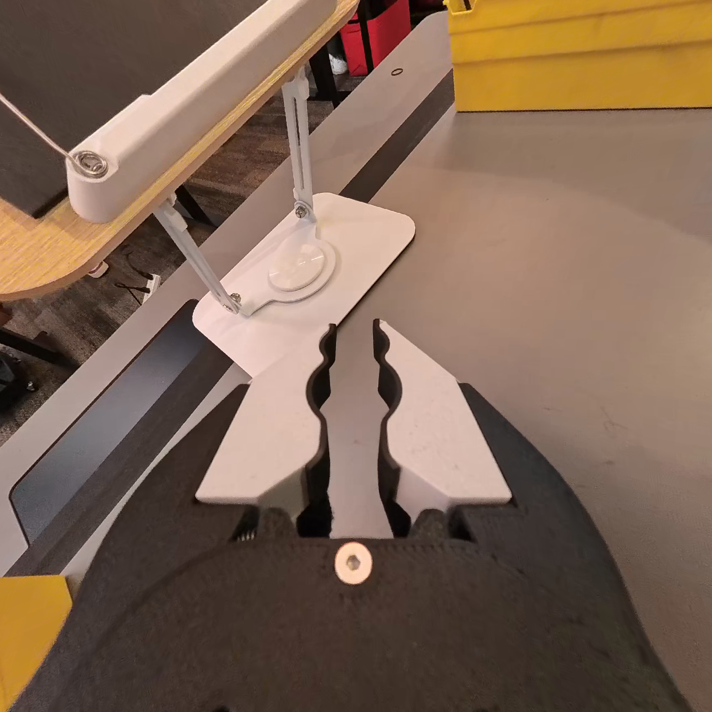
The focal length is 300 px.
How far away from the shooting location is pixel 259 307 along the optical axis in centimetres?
30.5

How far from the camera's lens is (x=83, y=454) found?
0.285 m

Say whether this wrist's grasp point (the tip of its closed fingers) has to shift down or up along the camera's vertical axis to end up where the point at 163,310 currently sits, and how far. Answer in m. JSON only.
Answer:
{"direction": "up", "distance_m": 0.038}

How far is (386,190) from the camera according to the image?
1.147 feet

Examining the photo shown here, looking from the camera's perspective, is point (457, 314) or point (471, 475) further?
point (457, 314)

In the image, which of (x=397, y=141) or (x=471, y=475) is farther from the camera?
(x=397, y=141)

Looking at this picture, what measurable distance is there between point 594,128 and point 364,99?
33.0 cm

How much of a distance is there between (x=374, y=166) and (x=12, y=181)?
0.349m

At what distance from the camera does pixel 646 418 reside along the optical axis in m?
0.183

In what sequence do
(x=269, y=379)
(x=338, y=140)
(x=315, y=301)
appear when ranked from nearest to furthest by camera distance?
(x=269, y=379) < (x=315, y=301) < (x=338, y=140)

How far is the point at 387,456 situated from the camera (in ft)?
0.236

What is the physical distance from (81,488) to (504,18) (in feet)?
1.954

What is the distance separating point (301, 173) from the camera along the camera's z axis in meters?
0.298

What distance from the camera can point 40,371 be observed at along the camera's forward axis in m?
1.488

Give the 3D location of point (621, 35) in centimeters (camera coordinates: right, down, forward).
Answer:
(22.9, -27.7, 25.8)

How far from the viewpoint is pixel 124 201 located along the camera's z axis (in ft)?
0.450

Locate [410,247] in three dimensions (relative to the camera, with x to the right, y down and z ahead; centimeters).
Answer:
(5.5, -10.9, 29.9)

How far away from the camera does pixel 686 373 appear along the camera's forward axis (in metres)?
0.188

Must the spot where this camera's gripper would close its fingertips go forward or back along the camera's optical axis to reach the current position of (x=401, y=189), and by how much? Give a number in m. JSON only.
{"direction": "forward", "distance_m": 0.192}

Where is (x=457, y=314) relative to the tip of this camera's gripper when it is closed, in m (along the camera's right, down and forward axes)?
(0.085, -0.019, 0.098)

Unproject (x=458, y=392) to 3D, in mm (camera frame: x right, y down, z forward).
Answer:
(31, 11, 90)

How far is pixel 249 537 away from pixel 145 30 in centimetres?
23.3

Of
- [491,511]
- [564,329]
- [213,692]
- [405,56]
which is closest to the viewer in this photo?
[213,692]

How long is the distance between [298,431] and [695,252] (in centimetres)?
31.9

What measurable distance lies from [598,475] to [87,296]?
2324 millimetres

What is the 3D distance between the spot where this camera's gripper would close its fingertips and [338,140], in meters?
0.409
